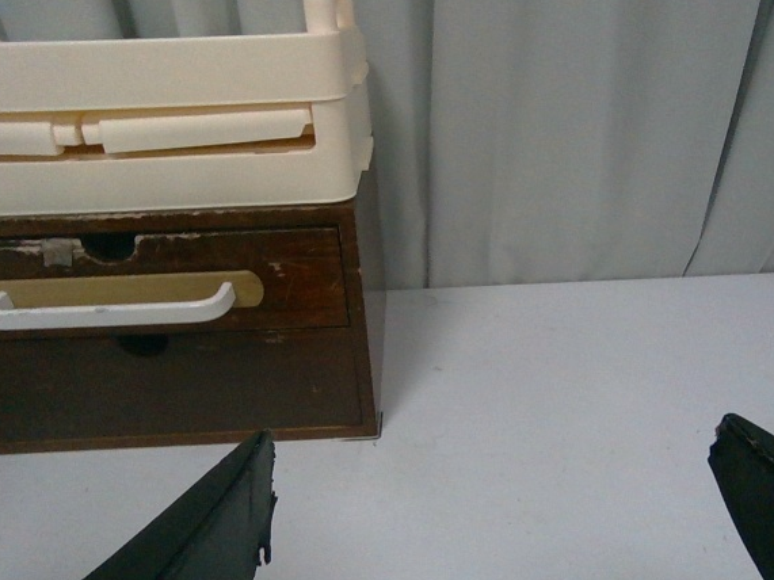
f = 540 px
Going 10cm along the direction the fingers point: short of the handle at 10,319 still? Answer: Yep
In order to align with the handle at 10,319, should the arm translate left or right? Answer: Left
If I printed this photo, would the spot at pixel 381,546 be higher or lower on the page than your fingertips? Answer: Lower
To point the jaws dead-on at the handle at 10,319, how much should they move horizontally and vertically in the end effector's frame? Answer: 29.2cm left and 11.6cm down
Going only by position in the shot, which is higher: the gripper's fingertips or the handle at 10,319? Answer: The handle at 10,319
